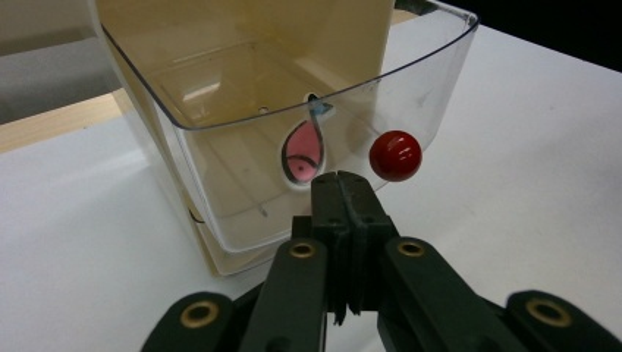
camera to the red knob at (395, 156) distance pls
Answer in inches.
4.0
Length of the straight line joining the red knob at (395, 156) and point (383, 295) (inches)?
1.7
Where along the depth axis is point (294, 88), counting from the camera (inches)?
9.6
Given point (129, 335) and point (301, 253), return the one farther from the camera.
point (129, 335)
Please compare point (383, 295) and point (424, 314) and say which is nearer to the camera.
point (424, 314)
